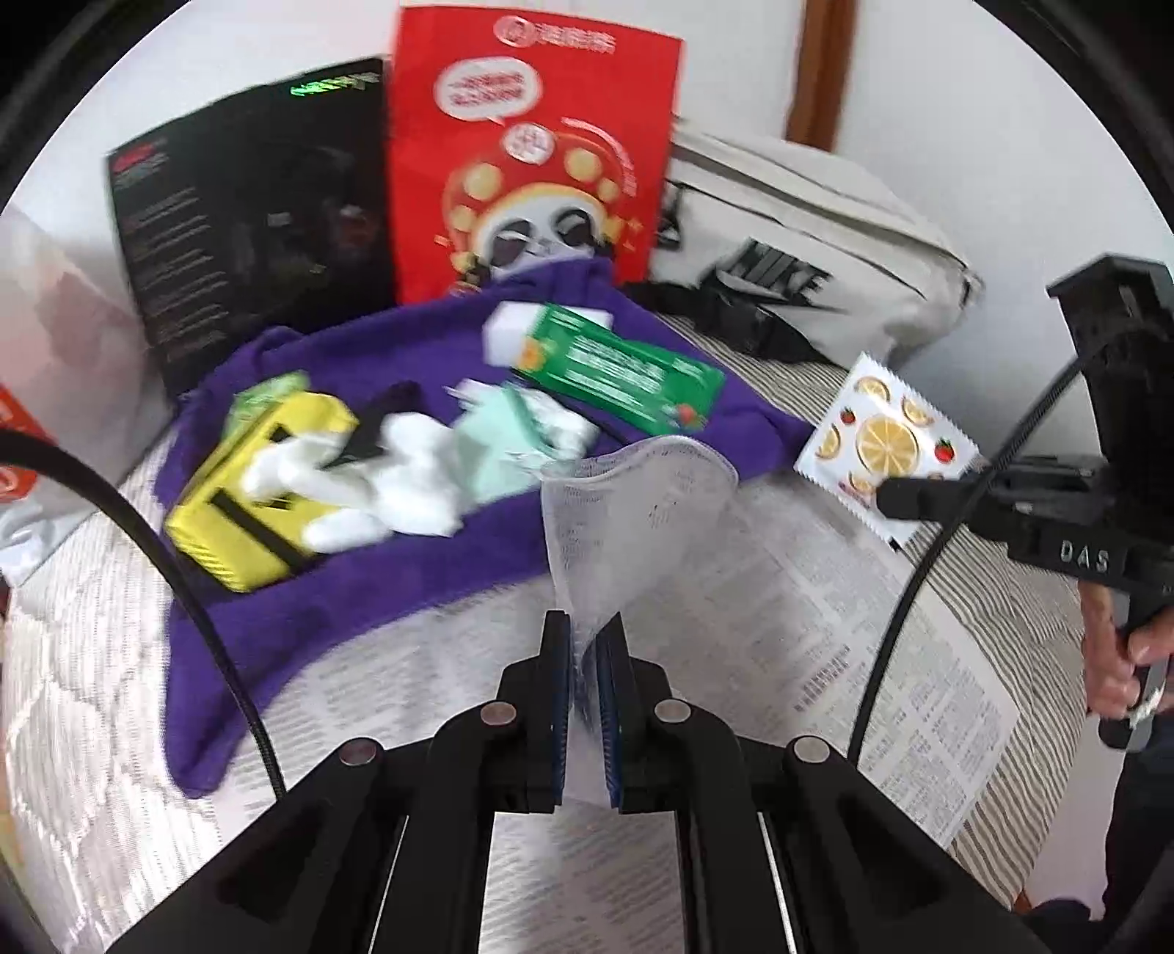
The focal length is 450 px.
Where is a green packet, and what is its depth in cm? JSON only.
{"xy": [624, 375], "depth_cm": 26.7}
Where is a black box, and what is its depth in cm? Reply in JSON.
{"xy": [249, 213], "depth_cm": 18.9}
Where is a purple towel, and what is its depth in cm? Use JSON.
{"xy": [308, 588], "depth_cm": 15.2}
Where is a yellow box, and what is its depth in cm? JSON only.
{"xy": [235, 546], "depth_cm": 15.6}
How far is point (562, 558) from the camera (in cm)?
13.8
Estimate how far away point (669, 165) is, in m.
0.311
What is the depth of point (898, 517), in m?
0.156
